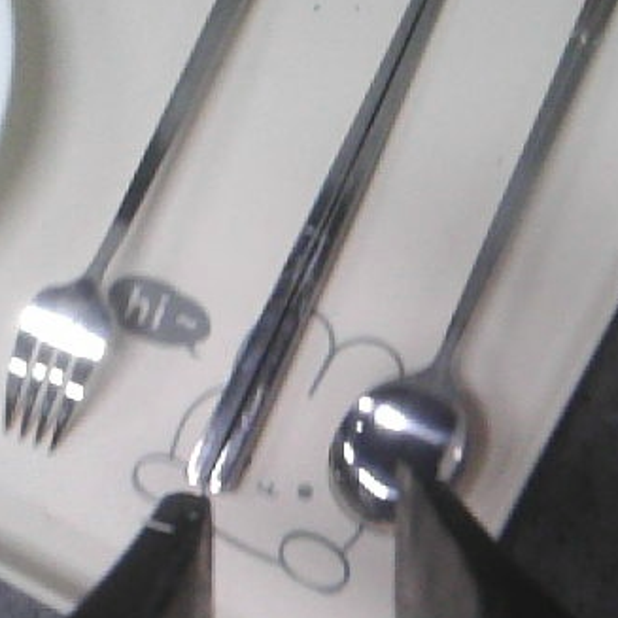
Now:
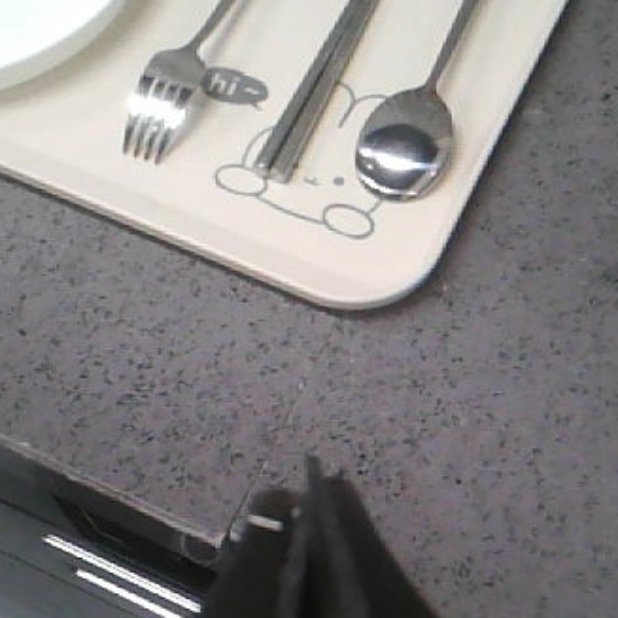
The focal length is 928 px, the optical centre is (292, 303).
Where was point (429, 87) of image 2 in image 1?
[442, 369]
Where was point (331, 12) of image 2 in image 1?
[308, 168]
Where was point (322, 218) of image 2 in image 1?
[278, 554]
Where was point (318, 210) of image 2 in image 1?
[274, 541]
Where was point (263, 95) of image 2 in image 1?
[203, 330]
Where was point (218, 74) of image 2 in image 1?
[138, 288]
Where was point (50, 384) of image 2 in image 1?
out of view
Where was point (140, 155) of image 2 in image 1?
[29, 435]
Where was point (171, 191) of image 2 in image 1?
[70, 499]
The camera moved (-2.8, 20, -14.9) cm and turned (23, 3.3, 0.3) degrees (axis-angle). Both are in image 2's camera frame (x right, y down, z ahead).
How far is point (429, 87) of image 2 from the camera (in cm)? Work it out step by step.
In image 1: (442, 369)
Lens distortion: small
With the camera's turn undone = (442, 369) rotated by (-23, -3.3, -0.3) degrees = (403, 774)
Shift in y = 774 - 87 = 687 px
Pixels from centre = 774 - 303 = 471 px
Depth = (focal length · move down - pixels from centre · move ahead) / shift = (928 · 20 - 471 · (-14.9)) / 687 = (18560 - (-7017.9)) / 687 = 25577.9 / 687 = 37.2 cm
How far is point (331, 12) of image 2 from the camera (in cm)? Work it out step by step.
In image 1: (308, 168)
Lens distortion: small
With the camera's turn undone = (308, 168) rotated by (-23, -3.3, -0.3) degrees = (254, 547)
Shift in y = 547 - 12 = 535 px
Pixels from centre = 547 - 303 = 244 px
Depth = (focal length · move down - pixels from centre · move ahead) / shift = (928 · 20 - 244 · (-14.9)) / 535 = (18560 - (-3635.6)) / 535 = 22195.6 / 535 = 41.5 cm
